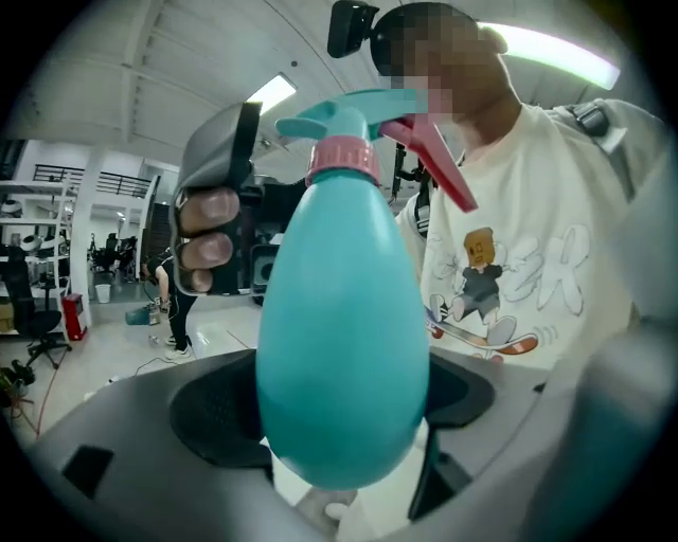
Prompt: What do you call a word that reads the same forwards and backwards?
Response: A palindrome

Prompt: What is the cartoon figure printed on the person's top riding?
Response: A skateboard

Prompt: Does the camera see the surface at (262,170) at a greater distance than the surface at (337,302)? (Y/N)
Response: Y.

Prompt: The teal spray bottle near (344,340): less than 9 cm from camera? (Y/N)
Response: Y.

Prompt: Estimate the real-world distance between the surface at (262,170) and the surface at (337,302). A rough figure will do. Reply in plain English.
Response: I'd say 362 cm.

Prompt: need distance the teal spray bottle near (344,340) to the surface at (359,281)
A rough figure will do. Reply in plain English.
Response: Approximately 2 cm.

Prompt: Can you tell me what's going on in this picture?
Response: A teal spray bottle with a pinkish-red trigger is held up close to the camera in a workshop-like room, with a person in a cream printed top behind it and another person bending over in the background.

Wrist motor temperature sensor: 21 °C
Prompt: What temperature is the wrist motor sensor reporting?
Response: 21 °C

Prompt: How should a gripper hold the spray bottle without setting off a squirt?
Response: Grip the body, avoiding the trigger

